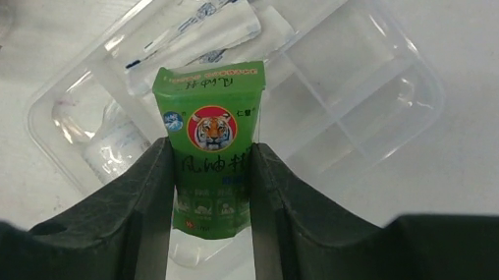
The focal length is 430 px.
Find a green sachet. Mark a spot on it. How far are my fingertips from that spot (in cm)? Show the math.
Where the fingertips would meet: at (211, 150), depth ~ 14.9 cm
Green sachet: at (206, 98), depth ~ 12.9 cm
Forward = object depth - fingertip depth = 12.9 - 14.9 = -2.0 cm
Right of the fingertips ~ -0.1 cm
Down from the fingertips ~ -1.8 cm
Total distance = sqrt(forward**2 + right**2 + down**2) = sqrt((-2.0)**2 + (-0.1)**2 + (-1.8)**2) = 2.7 cm
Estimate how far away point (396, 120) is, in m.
0.26
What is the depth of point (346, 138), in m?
0.27
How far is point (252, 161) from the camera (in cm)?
13.0
